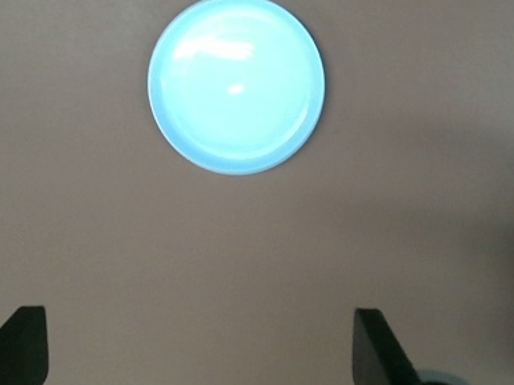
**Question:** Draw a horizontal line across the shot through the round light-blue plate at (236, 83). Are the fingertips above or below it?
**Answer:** below

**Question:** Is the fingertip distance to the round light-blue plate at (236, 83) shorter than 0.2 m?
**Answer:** no

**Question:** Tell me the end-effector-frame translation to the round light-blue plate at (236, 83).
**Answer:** 0.014 m to the right / 0.089 m up / 0.401 m forward

